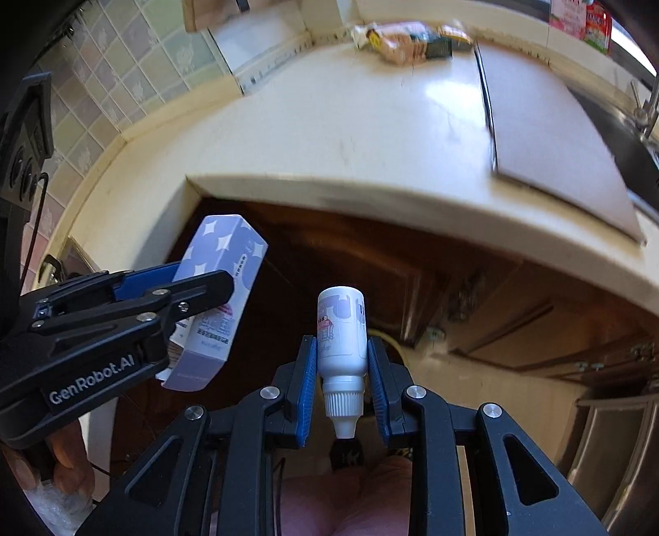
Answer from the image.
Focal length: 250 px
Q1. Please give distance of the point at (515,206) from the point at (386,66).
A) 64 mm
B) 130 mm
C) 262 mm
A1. C

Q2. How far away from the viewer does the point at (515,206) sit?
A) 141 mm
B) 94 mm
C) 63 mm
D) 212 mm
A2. A

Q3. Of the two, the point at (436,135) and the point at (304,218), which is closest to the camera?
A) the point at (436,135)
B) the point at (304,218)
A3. A

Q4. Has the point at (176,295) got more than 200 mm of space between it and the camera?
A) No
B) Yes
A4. A

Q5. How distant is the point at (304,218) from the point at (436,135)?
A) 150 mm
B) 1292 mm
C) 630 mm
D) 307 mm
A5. A

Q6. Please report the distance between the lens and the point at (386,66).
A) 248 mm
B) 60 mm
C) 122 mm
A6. A

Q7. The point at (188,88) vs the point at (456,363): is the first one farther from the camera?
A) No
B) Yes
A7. A

